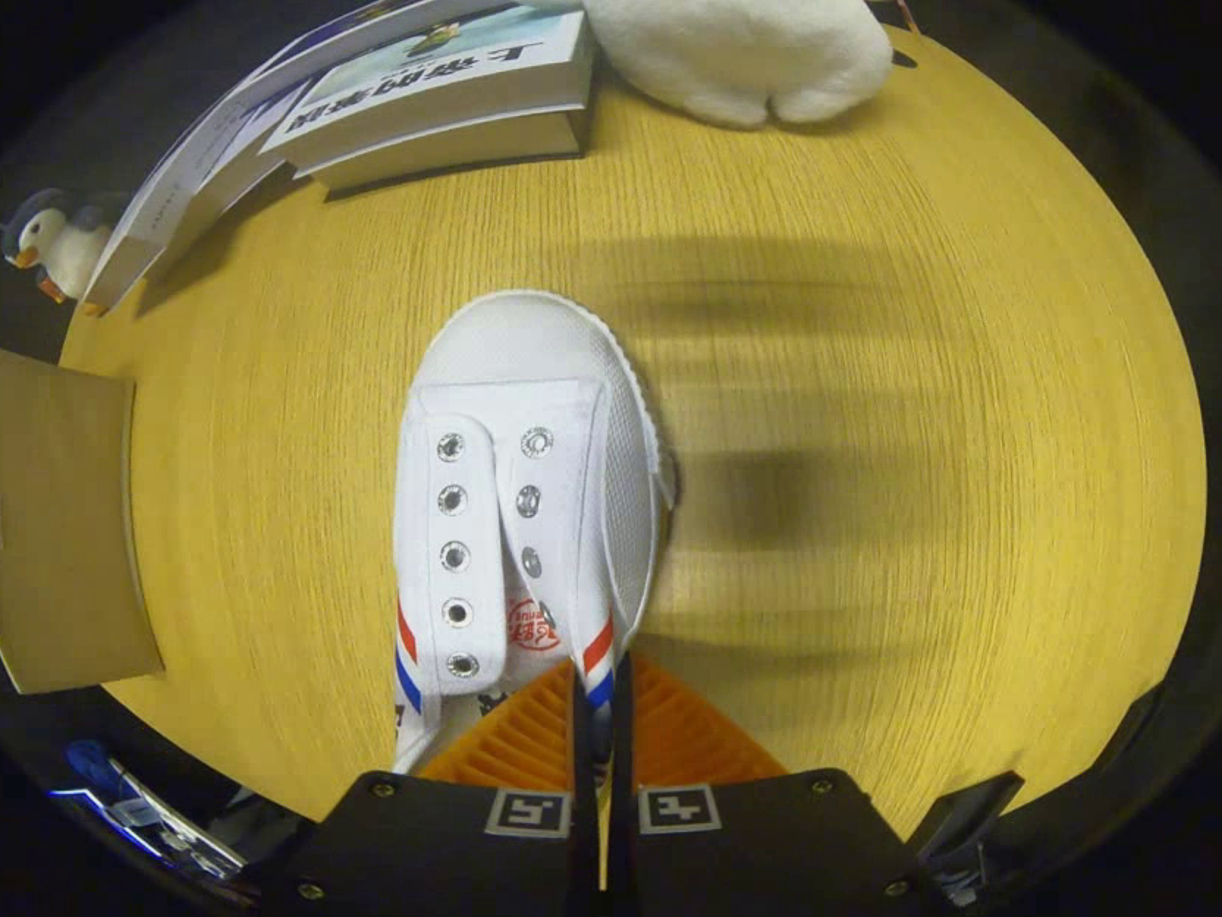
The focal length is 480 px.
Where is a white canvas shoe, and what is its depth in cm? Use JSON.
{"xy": [534, 470], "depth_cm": 13.2}
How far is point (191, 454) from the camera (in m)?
0.216
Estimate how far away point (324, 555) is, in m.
0.196
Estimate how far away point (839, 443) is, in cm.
16.2
